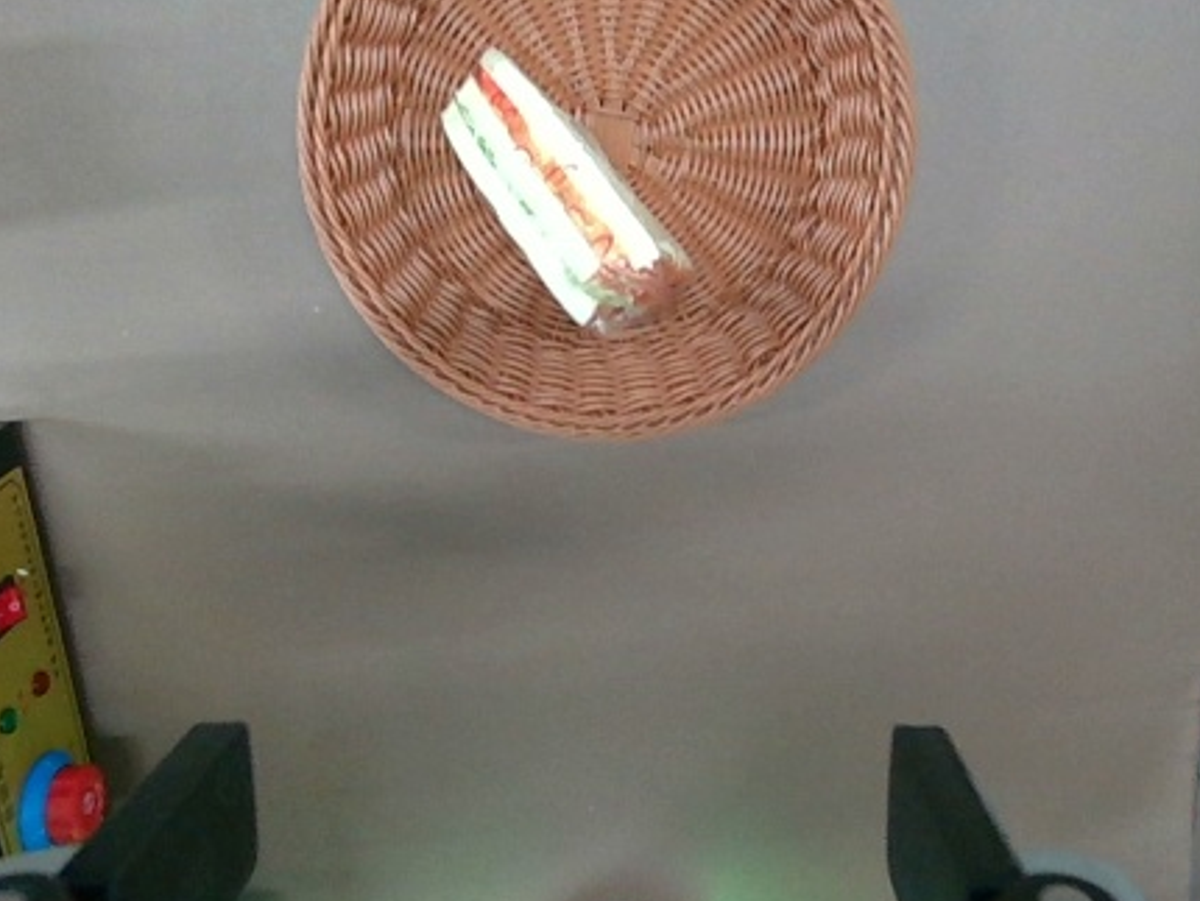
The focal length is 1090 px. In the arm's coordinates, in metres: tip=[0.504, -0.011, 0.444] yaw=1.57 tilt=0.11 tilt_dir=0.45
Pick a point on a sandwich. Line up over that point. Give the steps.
Sandwich: pixel (562, 193)
Spot straight below the gripper: (593, 328)
Error right in the picture ≈ -0.012 m
Error up in the picture ≈ 0.055 m
Picture right, in the arm's axes = (cos(yaw), sin(yaw)) = (cos(1.57), sin(1.57)) = (0.001, 1.000)
Picture up, in the arm's axes = (-sin(yaw), cos(yaw)) = (-1.000, 0.001)
Move = error right · picture right + error up · picture up = -0.012 · (0.001, 1.000) + 0.055 · (-1.000, 0.001) = (-0.055, -0.012) m
New position = tip + move = (0.504, -0.011) + (-0.055, -0.012) = (0.449, -0.023) m
Distance to move = √((-0.055)² + (-0.012)²) = 0.056 m
Already lined up (within 0.02 m)? 0.056 ≥ 0.02, so no
